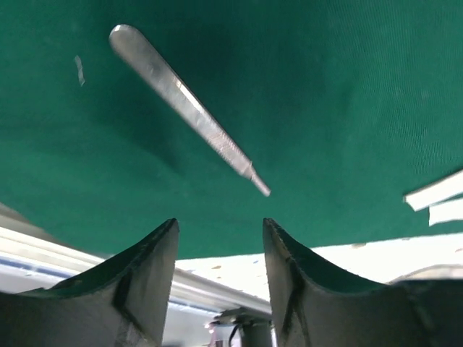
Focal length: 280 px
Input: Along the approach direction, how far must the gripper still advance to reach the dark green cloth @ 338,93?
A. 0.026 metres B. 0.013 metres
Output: A
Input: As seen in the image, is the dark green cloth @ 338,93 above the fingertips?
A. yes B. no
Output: A
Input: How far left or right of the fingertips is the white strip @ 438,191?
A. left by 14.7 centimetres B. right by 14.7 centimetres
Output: B
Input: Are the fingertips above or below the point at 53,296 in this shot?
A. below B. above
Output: B
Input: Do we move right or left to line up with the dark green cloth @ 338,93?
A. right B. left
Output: A
